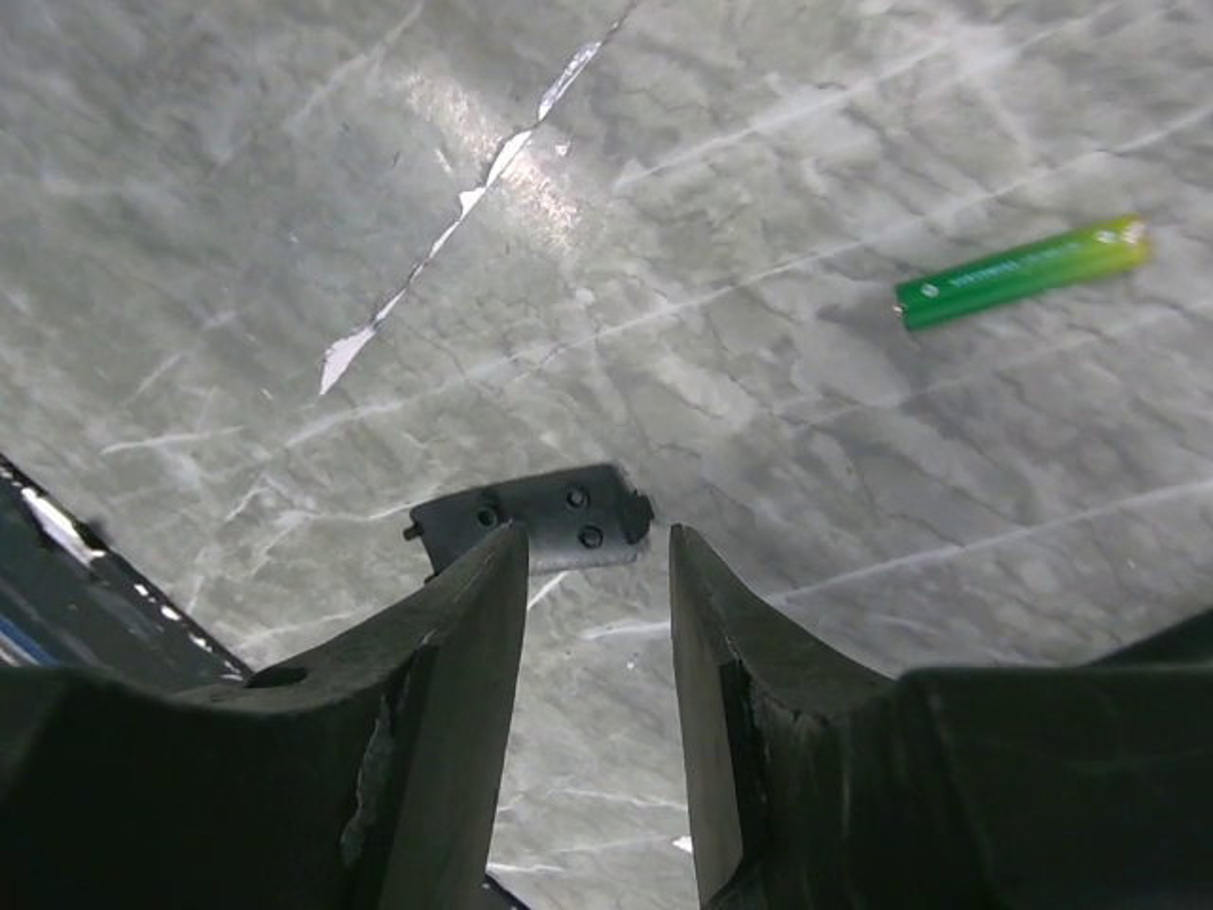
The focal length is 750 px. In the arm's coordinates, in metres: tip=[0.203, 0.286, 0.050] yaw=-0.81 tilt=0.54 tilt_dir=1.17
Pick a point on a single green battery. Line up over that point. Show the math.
Single green battery: at (1020, 273)
Where the gripper would land: (637, 467)
Offset right in the picture ≈ 0.077 m
Offset up in the picture ≈ 0.051 m
Picture right, in the arm's axes = (cos(yaw), sin(yaw)) = (cos(-0.81), sin(-0.81)) = (0.689, -0.724)
Picture up, in the arm's axes = (-sin(yaw), cos(yaw)) = (0.724, 0.689)
Move = offset right × picture right + offset up × picture up = 0.077 × (0.689, -0.724) + 0.051 × (0.724, 0.689) = (0.090, -0.021) m
Goal = tip + move = (0.203, 0.286) + (0.090, -0.021) = (0.293, 0.265) m
Length of the move = √(0.090² + (-0.021)²) = 0.092 m
Already lined up (within 0.02 m)? 0.092 ≥ 0.02, so no
